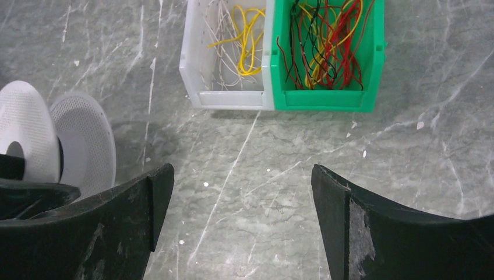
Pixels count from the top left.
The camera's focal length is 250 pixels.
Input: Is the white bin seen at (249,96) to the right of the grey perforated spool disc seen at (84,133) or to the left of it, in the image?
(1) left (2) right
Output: (2)
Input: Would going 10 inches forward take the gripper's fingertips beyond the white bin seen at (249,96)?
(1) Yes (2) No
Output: (1)
